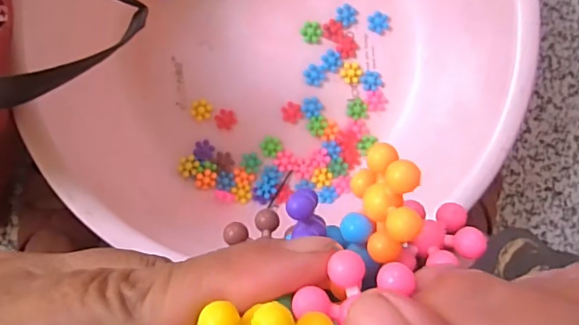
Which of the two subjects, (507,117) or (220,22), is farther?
(220,22)

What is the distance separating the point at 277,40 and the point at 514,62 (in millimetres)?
280

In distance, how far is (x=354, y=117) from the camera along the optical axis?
65.3cm

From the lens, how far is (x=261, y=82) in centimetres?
65.0

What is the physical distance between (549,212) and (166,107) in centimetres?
52.4

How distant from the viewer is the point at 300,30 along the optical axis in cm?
63.7

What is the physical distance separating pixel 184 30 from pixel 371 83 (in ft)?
0.79

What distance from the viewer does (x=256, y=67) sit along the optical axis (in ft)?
2.13

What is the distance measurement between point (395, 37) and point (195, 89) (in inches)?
10.21

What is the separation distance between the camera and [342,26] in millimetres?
643

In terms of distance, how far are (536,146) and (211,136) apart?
0.43 m

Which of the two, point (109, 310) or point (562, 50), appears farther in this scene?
point (562, 50)

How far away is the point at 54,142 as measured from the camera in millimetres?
486

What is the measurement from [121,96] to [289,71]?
0.20m

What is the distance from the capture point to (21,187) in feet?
2.03

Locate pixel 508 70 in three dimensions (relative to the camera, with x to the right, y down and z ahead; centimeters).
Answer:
(22.2, -9.3, 52.1)

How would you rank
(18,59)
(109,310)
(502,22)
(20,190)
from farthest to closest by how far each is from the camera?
(20,190)
(502,22)
(18,59)
(109,310)

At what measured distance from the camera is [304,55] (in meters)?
0.65

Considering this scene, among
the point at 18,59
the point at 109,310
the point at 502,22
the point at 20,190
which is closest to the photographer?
the point at 109,310

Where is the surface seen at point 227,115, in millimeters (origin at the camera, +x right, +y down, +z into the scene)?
(-76, -58, 634)

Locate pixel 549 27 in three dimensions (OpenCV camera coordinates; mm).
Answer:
(340, -176, 674)

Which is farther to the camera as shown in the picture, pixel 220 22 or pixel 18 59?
pixel 220 22

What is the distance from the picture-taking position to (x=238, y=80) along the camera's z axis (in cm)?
65.0
